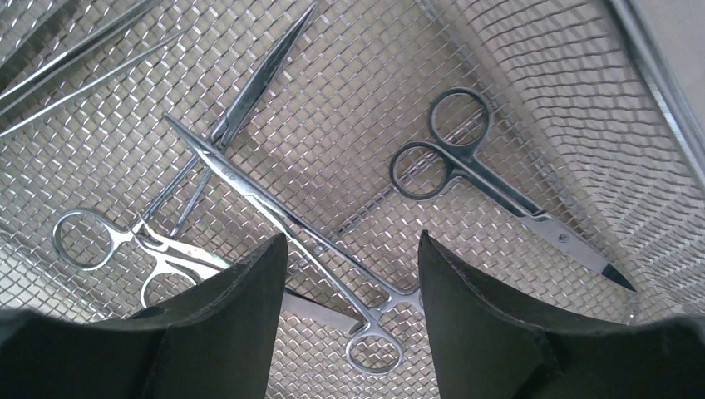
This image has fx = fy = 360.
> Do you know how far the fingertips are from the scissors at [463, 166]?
59 millimetres
